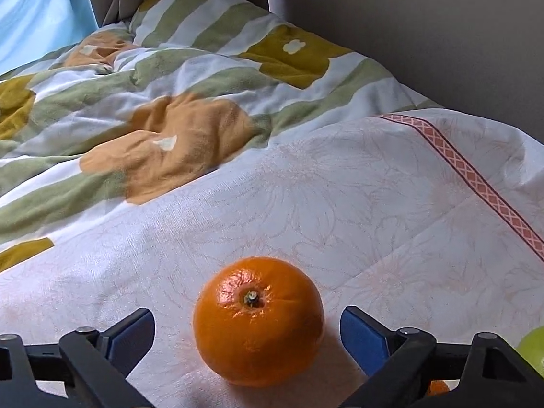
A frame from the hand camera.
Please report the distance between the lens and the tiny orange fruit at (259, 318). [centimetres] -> 13.9 centimetres
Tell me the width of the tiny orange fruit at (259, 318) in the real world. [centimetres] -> 5.6 centimetres
